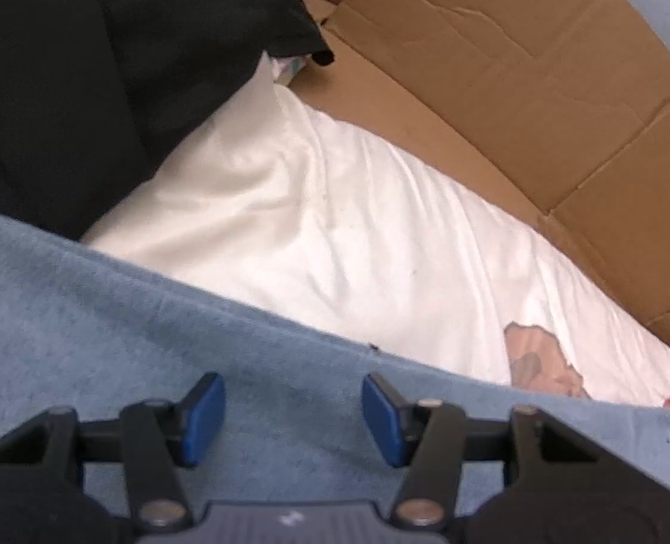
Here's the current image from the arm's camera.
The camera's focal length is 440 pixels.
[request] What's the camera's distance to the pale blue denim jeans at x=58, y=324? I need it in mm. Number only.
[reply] 122
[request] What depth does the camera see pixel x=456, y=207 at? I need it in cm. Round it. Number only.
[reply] 30
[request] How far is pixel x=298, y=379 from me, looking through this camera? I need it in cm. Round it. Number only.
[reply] 17
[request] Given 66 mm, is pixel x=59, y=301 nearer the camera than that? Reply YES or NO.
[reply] NO
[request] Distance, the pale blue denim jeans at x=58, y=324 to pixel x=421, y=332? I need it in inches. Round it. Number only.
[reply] 7
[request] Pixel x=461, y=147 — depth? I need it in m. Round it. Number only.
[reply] 0.41
